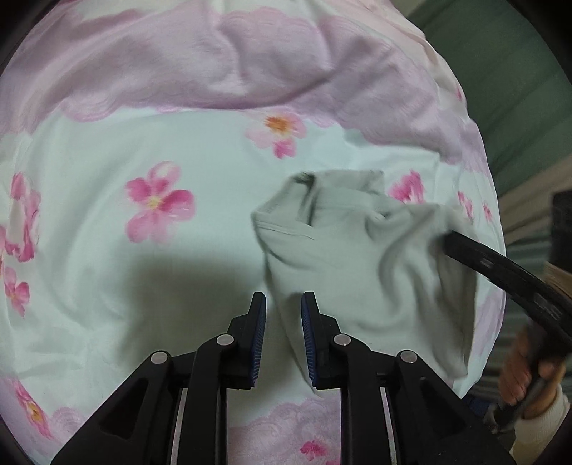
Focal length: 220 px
Distance of the spot at pixel (x=450, y=202) from the lens? I need it in millimeters. Return JSON.
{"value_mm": 255}
Could you estimate how far the spot at pixel (x=152, y=284) is from the camera? I need it in millimeters. Return JSON.
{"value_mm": 118}
Can you see whether the spot at pixel (x=316, y=132) or the spot at pixel (x=422, y=215) is farther from the camera? Return JSON.
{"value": "spot at pixel (x=316, y=132)"}
Is the spot at pixel (x=377, y=317) more distant from the camera than 400 millimetres? Return JSON.
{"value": false}
